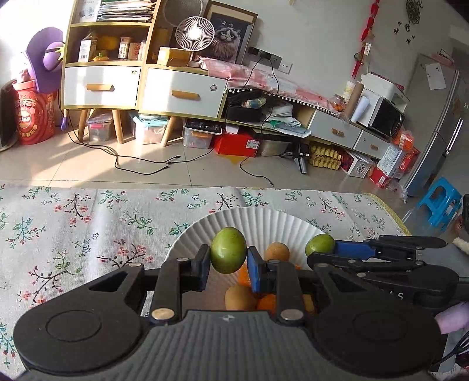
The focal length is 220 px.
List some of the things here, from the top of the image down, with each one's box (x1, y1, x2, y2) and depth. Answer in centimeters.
- framed cat picture: [199, 0, 258, 64], 88.5 cm
- white fan: [175, 16, 215, 67], 78.7 cm
- microwave: [357, 89, 405, 138], 117.8 cm
- clear plastic storage box: [87, 113, 113, 142], 86.6 cm
- clear plastic storage box: [130, 113, 169, 145], 96.7 cm
- clear plastic storage box: [183, 127, 213, 149], 105.9 cm
- red box: [214, 131, 260, 157], 111.5 cm
- red box: [400, 147, 420, 173], 138.2 cm
- red box: [370, 167, 391, 188], 152.9 cm
- white plate: [165, 207, 323, 310], 23.3 cm
- brown round fruit: [264, 242, 290, 262], 20.2 cm
- orange fruit: [238, 262, 251, 287], 17.9 cm
- brown round fruit: [225, 285, 257, 311], 16.0 cm
- orange fruit: [256, 294, 277, 314], 15.9 cm

